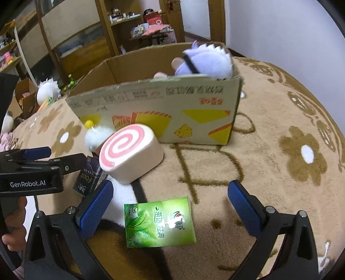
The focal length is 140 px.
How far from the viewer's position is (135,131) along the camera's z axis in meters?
0.17

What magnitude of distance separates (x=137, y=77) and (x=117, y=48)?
46.30 inches

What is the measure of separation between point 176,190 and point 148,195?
0.04 m

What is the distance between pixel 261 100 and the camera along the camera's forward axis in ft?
0.78

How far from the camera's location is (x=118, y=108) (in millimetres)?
161

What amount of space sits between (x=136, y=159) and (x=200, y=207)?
0.10m

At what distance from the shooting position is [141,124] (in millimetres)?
182

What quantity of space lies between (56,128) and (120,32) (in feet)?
4.47

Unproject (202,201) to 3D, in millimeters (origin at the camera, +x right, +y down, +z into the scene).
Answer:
(37, 77, 155)

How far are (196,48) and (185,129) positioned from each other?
10.2 centimetres

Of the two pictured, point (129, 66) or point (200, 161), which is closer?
point (200, 161)

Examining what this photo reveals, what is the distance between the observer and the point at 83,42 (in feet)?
3.07

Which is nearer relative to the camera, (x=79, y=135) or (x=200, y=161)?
(x=200, y=161)

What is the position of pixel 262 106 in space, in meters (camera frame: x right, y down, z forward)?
(0.183, -0.069, 0.227)

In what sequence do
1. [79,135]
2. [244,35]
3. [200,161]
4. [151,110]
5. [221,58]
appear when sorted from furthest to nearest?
[244,35] > [79,135] > [200,161] > [151,110] > [221,58]

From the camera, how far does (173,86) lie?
0.411 ft

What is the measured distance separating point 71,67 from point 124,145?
1.67 meters

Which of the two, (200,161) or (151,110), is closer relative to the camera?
(151,110)

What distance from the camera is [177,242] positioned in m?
0.11

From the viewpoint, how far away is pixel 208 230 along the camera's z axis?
0.13 metres

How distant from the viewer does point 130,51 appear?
1260mm

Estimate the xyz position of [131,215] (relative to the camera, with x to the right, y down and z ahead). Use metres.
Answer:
(-0.045, 0.083, 0.129)

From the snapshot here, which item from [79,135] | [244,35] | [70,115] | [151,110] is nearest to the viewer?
[151,110]
